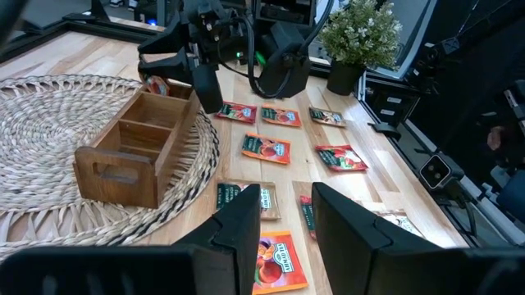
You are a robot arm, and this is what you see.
Work out how far the red strawberry sachet at (239, 111) is from the camera's viewpoint. (in inches) Tell me briefly. Answer: Roughly 19.3 inches.
Estimate the physical length of the orange tea sachet at (263, 147) from the picture. (in inches) Tell me briefly. Answer: close to 3.0 inches
